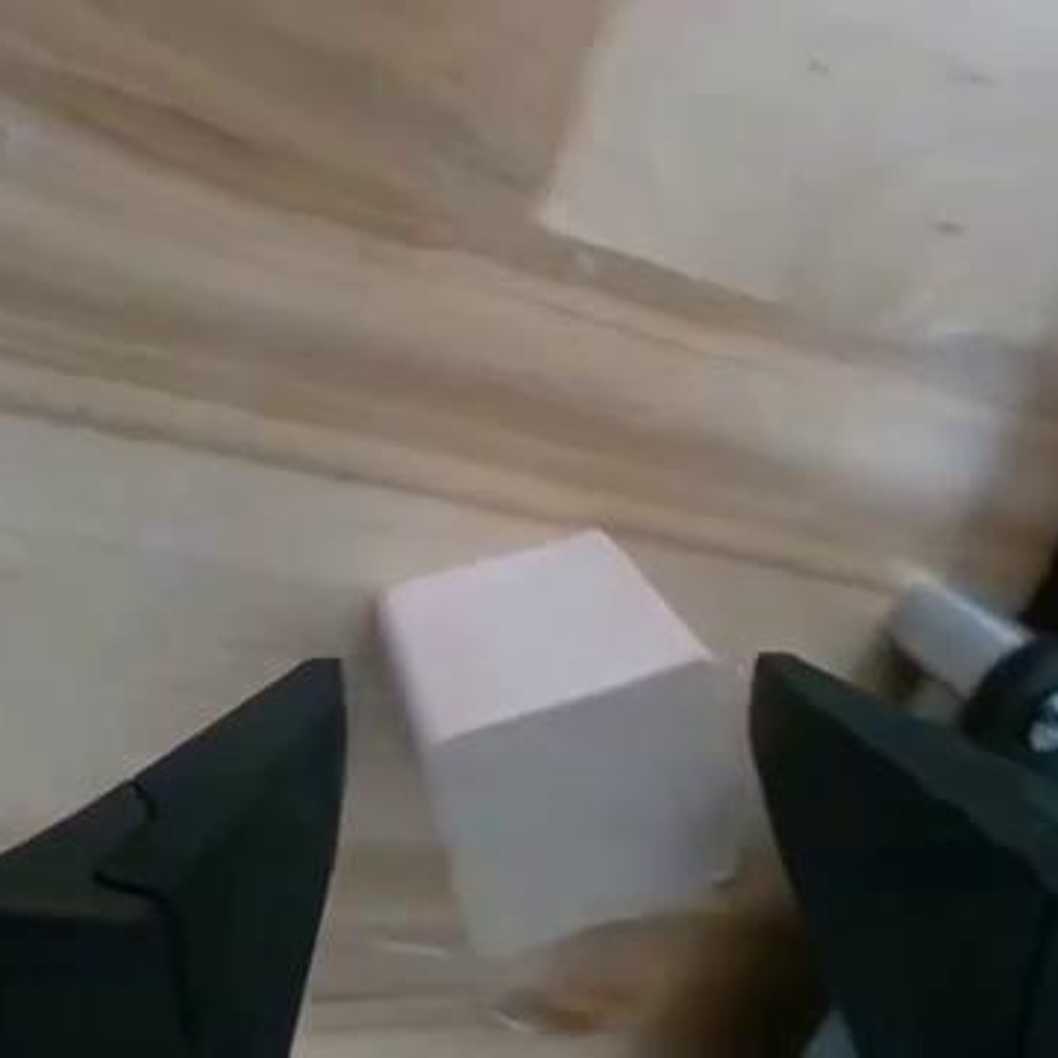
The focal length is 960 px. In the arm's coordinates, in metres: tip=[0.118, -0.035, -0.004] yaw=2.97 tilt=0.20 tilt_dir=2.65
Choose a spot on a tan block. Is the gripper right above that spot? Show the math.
Tan block: pixel (565, 721)
Spot straight below the gripper: (561, 695)
Error right in the picture ≈ -0.004 m
Error up in the picture ≈ 0.007 m (as if seen from straight overhead; perspective puts the point's pixel below the landing spot)
Picture right, in the arm's axes = (cos(yaw), sin(yaw)) = (cos(2.97), sin(2.97)) = (-0.985, 0.171)
Picture up, in the arm's axes = (-sin(yaw), cos(yaw)) = (-0.171, -0.985)
Move = error right × picture right + error up × picture up = -0.004 × (-0.985, 0.171) + 0.007 × (-0.171, -0.985) = (0.003, -0.008) m
New position = tip + move = (0.118, -0.035) + (0.003, -0.008) = (0.121, -0.043) m
Distance to move = √(0.003² + (-0.008)²) = 0.009 m
Lined up (within 0.02 m)? 0.009 < 0.02, so yes
